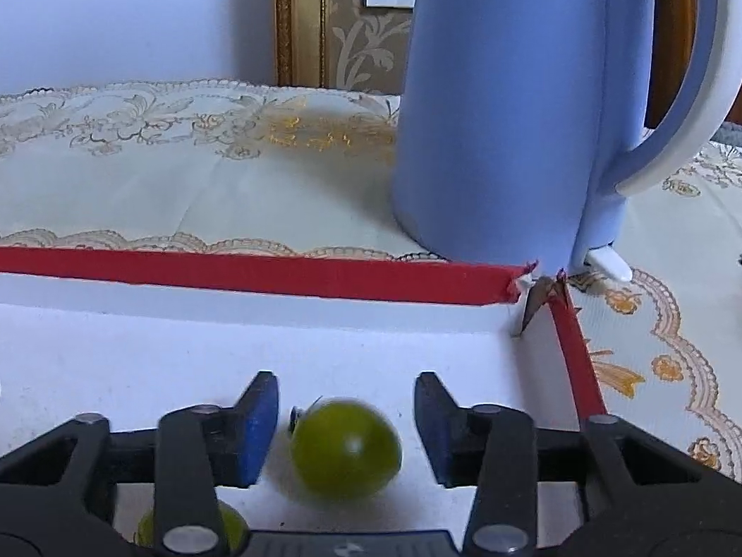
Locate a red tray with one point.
(226, 268)
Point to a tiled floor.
Not in the image.
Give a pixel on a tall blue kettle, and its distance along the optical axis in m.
(537, 70), 0.22 meters
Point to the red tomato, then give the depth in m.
No red tomato in this image.
